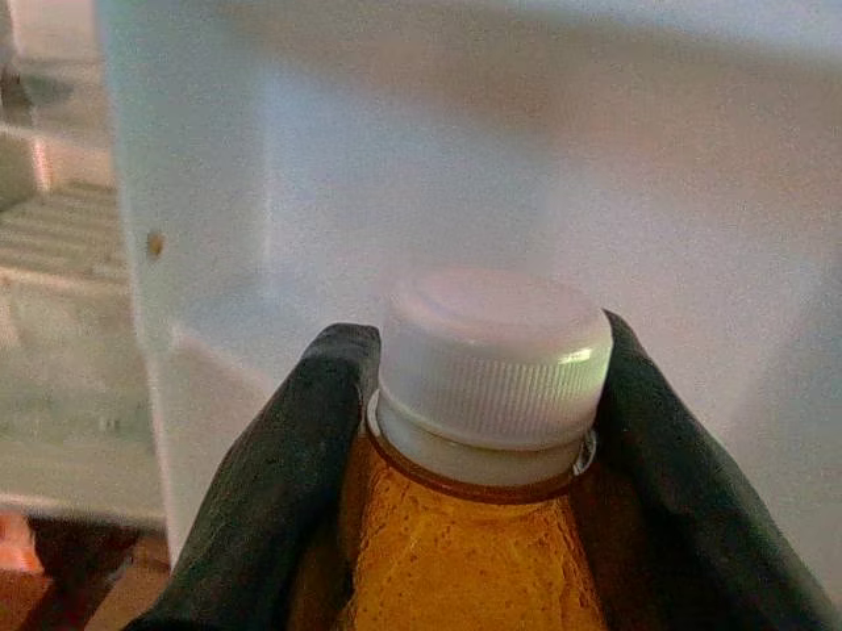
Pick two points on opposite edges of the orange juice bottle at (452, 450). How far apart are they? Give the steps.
Physical size ≈ 3.1 cm
Edges: (353, 448), (593, 453)
Size in the image = √((593 − 353)² + (453 − 448)²) = 240 px
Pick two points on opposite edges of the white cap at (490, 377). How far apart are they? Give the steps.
Physical size ≈ 2.7 cm
Edges: (382, 356), (598, 399)
Size in the image = √((598 − 382)² + (399 − 356)²) = 220 px
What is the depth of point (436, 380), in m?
0.062
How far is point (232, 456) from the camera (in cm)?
6.4
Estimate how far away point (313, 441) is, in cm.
6.2
